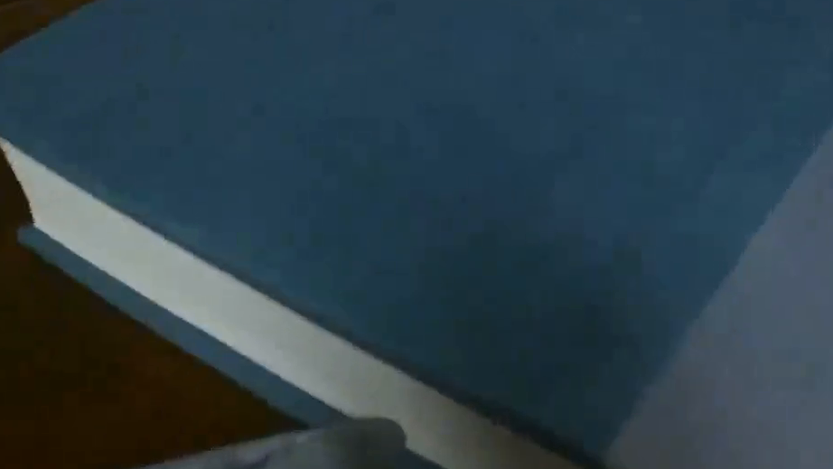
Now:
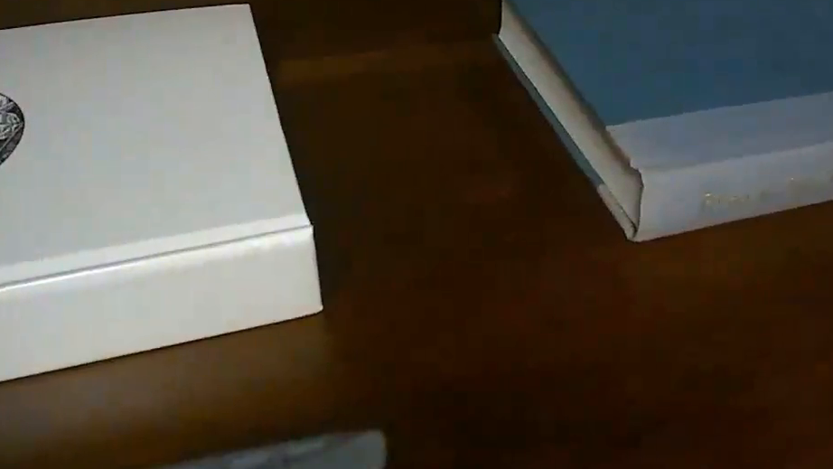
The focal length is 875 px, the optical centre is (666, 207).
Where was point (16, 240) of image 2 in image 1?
out of view
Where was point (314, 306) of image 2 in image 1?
out of view
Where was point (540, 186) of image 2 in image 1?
hidden
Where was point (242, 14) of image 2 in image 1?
out of view
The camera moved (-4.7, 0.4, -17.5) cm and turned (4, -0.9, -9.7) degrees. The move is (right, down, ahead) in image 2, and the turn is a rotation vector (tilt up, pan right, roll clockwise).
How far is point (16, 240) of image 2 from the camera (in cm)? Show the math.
Same point in image 1: out of view, so can't triangulate
Depth by eye ≈ 22.3 cm
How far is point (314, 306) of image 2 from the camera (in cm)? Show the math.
Same point in image 1: out of view, so can't triangulate
Depth by eye ≈ 26.2 cm
